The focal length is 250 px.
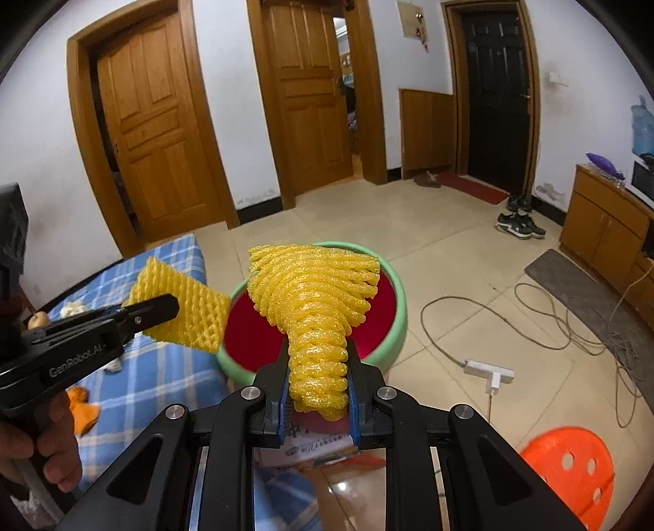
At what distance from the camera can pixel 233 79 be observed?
1160 mm

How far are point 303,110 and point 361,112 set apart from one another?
50.5 cm

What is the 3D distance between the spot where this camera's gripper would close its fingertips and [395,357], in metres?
0.146

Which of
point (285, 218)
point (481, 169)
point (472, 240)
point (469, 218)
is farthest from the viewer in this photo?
point (481, 169)

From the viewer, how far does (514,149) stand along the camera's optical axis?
1.535 metres

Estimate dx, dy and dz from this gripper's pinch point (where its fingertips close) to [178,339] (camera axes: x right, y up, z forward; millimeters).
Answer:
(-104, -6, 27)

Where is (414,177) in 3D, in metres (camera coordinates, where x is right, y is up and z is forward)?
(0.879, 0.973, 2.157)

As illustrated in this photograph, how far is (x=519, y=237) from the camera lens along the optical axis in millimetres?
1221

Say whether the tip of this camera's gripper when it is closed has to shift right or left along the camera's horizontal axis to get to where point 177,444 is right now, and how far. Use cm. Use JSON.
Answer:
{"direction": "left", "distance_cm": 4.0}

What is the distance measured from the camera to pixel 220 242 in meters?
1.614

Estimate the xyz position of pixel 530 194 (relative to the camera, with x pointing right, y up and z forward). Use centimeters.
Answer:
(176.6, 72.3, 149.9)

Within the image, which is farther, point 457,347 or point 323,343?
point 457,347

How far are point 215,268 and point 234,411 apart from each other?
144.7 centimetres

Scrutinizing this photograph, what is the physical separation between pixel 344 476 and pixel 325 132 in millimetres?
2312

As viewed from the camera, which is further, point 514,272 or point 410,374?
point 514,272

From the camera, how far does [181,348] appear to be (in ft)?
0.802

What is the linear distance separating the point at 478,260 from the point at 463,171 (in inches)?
66.02

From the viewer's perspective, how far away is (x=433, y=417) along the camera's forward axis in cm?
6.7

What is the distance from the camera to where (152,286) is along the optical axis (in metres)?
0.148

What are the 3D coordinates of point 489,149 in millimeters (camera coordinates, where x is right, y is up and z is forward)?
(1628, 1268, 1814)

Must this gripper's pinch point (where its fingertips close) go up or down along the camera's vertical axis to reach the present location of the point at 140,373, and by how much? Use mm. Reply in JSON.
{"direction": "down", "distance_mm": 70}

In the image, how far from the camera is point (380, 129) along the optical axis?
1792 mm

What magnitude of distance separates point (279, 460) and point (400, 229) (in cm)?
135.9

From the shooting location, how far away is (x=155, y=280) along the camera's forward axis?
5.93 inches

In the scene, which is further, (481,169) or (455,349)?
(481,169)

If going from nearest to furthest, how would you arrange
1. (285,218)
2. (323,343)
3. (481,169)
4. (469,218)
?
(323,343), (469,218), (285,218), (481,169)

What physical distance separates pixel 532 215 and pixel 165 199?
2925 millimetres
